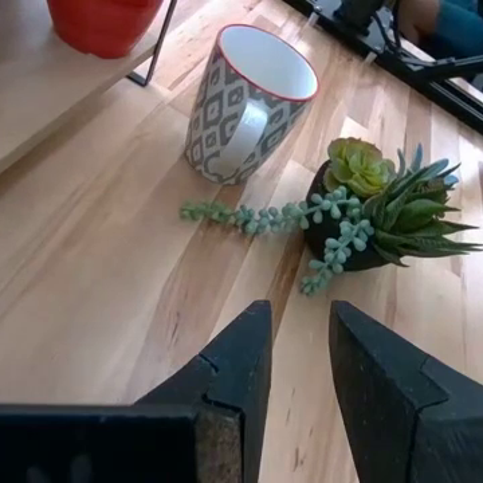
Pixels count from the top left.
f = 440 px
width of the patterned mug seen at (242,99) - 7.5 cm
